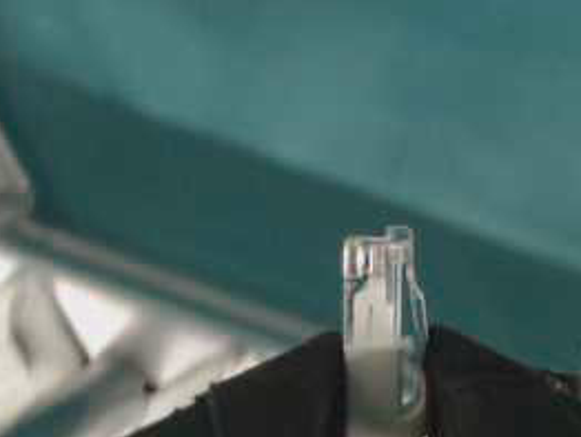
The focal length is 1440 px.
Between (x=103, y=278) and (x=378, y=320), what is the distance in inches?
2.51

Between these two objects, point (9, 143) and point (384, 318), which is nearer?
point (384, 318)

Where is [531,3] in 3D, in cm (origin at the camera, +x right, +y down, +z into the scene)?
(3.7, -3.3, 22.3)

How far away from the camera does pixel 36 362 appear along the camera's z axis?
0.663 ft

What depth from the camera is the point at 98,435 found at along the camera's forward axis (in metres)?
0.183

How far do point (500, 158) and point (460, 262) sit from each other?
0.058 feet

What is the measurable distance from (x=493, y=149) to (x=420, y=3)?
0.083ft

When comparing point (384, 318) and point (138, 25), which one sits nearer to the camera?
point (384, 318)

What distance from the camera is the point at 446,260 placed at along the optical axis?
8.98 inches

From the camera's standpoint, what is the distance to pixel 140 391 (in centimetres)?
20.2

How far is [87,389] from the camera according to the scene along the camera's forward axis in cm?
18.9

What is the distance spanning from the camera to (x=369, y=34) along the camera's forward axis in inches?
8.97

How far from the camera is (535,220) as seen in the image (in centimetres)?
22.5

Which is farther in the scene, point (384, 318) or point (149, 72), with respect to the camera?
point (149, 72)

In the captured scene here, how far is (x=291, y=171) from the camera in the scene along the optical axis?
0.760ft

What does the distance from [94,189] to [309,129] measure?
3.6cm

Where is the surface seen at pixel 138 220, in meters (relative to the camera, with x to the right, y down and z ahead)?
(-0.024, 0.000, 0.236)

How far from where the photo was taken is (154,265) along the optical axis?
235 mm

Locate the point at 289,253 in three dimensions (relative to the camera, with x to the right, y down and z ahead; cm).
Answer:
(0.0, 0.6, 23.2)

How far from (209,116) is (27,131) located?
0.030 meters

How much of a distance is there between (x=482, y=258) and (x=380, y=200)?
0.019 meters
